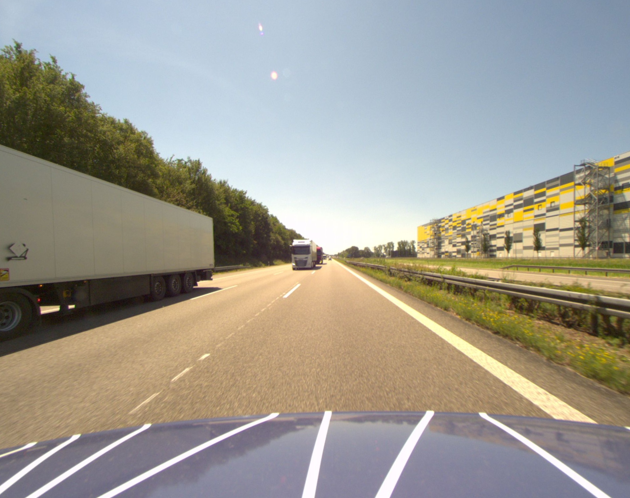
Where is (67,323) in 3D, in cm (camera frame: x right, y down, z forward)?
(-691, 211, 870)

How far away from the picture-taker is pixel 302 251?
41180 mm

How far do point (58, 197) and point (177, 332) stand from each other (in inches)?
175

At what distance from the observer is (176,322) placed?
27.1 feet

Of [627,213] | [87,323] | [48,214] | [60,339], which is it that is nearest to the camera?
[60,339]

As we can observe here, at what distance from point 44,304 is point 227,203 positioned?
50.4 metres

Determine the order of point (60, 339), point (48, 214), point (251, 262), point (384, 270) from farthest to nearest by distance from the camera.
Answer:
point (251, 262) → point (384, 270) → point (48, 214) → point (60, 339)

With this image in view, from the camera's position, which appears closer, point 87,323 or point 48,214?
point 48,214

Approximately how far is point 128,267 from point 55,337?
337 cm

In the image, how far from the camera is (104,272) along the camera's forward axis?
911 cm

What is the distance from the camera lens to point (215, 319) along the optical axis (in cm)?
838

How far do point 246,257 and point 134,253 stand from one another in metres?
50.2

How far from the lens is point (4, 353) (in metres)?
5.93

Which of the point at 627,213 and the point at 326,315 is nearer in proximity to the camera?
the point at 326,315

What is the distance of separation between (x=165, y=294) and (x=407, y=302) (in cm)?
951

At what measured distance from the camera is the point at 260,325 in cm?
757

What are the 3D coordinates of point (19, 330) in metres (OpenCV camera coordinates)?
(-6.33, 1.76, 6.71)

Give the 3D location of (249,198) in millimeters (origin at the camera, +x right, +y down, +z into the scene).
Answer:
(-15188, -11699, 71770)

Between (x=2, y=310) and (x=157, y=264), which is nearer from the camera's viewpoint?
(x=2, y=310)

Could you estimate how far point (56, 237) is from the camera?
7.63 m

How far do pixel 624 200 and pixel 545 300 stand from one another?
4108 inches

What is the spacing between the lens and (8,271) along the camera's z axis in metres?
6.46

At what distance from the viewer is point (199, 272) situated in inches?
667
